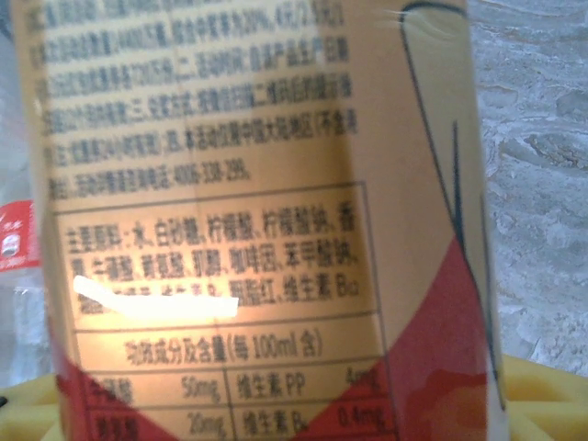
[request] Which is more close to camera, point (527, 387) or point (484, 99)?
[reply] point (527, 387)
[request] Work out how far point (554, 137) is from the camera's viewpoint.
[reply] 23.2 cm
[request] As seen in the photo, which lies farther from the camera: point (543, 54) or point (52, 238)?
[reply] point (543, 54)
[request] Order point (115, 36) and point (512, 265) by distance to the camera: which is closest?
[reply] point (115, 36)
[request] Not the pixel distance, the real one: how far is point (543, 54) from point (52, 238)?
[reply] 31.3 cm
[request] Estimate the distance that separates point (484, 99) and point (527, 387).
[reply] 23.7 cm
